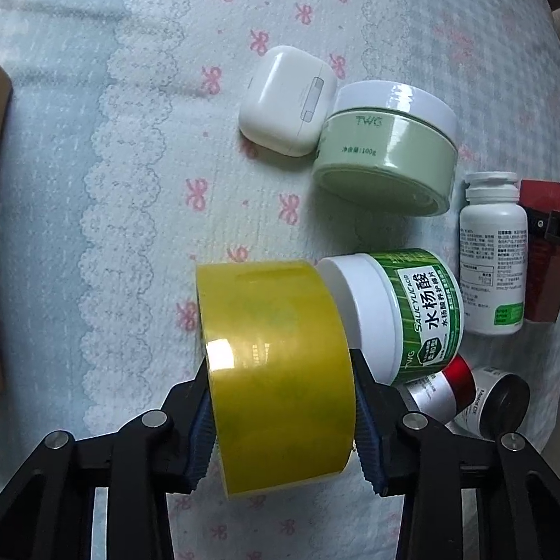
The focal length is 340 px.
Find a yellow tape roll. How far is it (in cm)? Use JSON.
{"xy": [278, 355], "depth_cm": 8.8}
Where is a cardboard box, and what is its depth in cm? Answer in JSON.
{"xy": [549, 264], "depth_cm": 18.3}
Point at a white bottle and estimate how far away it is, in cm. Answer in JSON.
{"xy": [491, 221], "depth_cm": 18.2}
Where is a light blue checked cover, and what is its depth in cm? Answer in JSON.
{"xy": [128, 45], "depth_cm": 13.3}
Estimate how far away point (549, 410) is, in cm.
30.5
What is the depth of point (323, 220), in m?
0.181
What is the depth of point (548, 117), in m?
0.247
